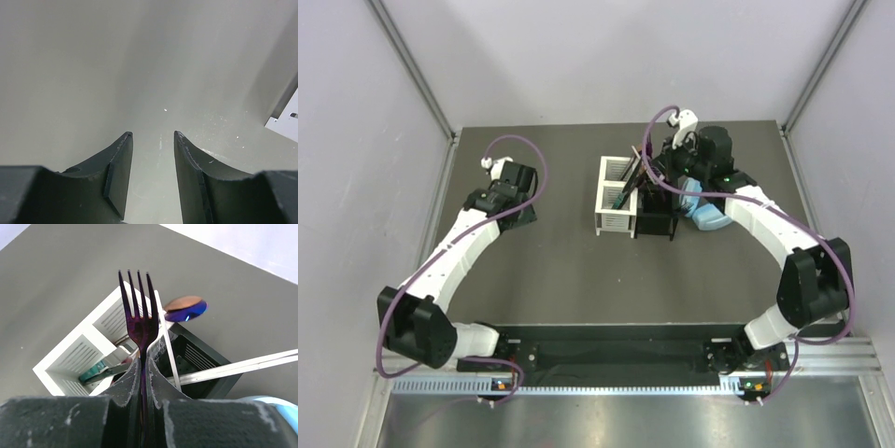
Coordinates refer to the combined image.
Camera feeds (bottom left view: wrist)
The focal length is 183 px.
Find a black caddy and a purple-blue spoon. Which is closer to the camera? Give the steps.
Black caddy: at (209, 364), depth ≈ 25.3 cm
Purple-blue spoon: at (186, 307), depth ≈ 20.8 cm
Depths: 20.8 < 25.3
Answer: purple-blue spoon
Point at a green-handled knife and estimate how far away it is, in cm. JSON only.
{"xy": [94, 374], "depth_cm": 28.4}
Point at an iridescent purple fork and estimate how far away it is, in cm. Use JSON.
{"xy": [138, 312], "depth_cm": 13.2}
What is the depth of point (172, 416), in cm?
3.2
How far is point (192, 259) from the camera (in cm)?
44.6
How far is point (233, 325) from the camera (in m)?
0.375
